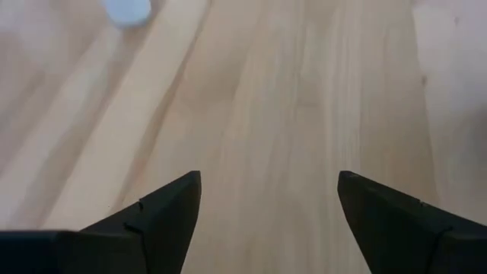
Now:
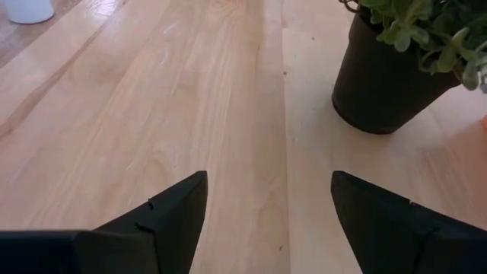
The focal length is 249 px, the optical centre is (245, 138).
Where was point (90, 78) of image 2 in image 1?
[203, 96]
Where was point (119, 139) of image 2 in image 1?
[248, 177]
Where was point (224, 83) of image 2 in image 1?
[351, 97]
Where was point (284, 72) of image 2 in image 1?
[424, 79]
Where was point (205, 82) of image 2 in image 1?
[327, 97]
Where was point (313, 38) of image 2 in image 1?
[456, 18]
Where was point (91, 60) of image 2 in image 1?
[199, 71]
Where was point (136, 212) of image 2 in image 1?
on the gripper
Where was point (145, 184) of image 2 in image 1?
[285, 236]
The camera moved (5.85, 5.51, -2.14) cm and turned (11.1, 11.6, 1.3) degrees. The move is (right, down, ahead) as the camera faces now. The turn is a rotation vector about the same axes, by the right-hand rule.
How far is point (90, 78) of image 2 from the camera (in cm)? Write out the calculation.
Same point in image 1: (203, 96)
Lens distortion: small
Corrected for the turn = (203, 96) rotated by (-11.1, -11.6, -1.3) degrees = (149, 145)
Shift in y = 145 − 78 = 67 px
Pixels from centre = 145 − 138 = 7 px
Depth = (focal length × move down − pixels from centre × move ahead) / shift = (249 × 5.51 − 7 × (-2.14)) / 67 = (1371.99 − (-14.98)) / 67 = 1386.97 / 67 = 20.7 cm
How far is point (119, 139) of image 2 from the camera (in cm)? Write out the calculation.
Same point in image 1: (248, 177)
Lens distortion: small
Corrected for the turn = (248, 177) rotated by (-11.1, -11.6, -1.3) degrees = (197, 231)
Shift in y = 231 − 139 = 92 px
Pixels from centre = 231 − 138 = 93 px
Depth = (focal length × move down − pixels from centre × move ahead) / shift = (249 × 5.51 − 93 × (-2.14)) / 92 = (1371.99 − (-199.02)) / 92 = 1571.01 / 92 = 17.1 cm
